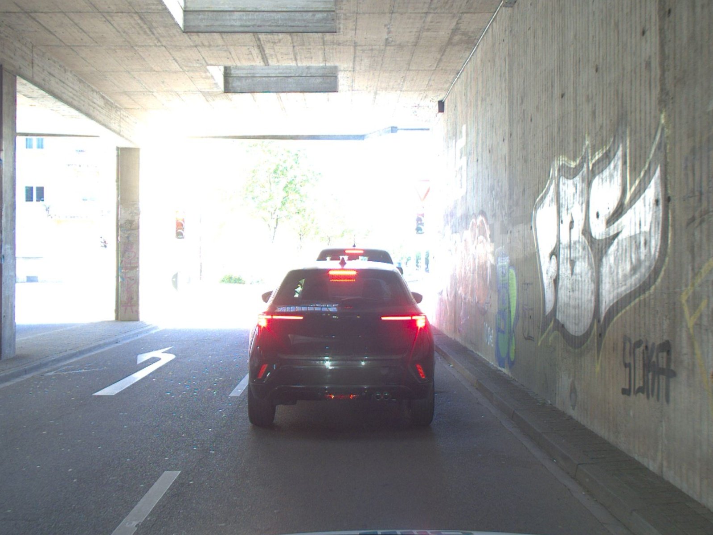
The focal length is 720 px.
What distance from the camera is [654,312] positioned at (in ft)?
16.8

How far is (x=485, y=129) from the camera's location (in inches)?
441

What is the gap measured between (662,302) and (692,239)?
21.9 inches

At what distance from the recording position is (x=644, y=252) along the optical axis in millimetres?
5319

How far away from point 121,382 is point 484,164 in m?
6.12

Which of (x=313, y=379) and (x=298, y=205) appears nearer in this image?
(x=313, y=379)

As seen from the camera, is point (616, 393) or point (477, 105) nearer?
point (616, 393)

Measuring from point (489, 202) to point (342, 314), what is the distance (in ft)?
17.2

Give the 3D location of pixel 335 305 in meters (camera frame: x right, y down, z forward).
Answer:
(-0.18, 0.33, 6.50)

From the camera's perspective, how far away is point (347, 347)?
6.37 meters

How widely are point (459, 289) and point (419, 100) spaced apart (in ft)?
14.3

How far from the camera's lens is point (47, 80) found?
12.0m

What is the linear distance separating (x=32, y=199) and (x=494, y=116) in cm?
4974

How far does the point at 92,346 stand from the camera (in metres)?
12.7

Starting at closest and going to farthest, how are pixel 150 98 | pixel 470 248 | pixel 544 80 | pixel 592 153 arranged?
pixel 592 153
pixel 544 80
pixel 470 248
pixel 150 98

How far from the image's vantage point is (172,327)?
1739 centimetres

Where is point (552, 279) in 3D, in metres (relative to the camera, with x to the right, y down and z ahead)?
(2.10, 0.13, 7.66)

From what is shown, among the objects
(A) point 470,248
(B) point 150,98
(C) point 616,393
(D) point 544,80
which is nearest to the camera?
(C) point 616,393

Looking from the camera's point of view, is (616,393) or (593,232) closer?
(616,393)

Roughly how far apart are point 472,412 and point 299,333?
1.74 metres

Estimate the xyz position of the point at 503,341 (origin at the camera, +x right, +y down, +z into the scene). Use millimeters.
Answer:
(2049, 975, 9951)

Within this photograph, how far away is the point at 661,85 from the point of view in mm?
5026

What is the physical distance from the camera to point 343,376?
6.31m
